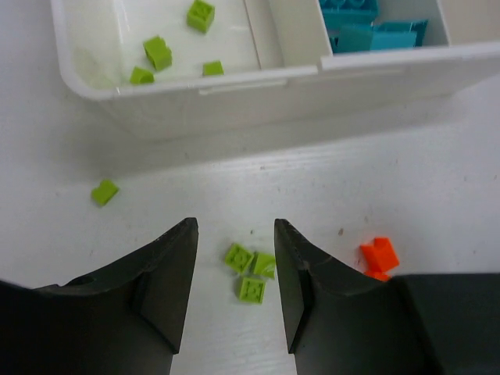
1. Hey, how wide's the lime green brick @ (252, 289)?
0.6 in
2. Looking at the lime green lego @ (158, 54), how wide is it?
0.6 in
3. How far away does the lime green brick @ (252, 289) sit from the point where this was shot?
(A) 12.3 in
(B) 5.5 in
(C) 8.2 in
(C)
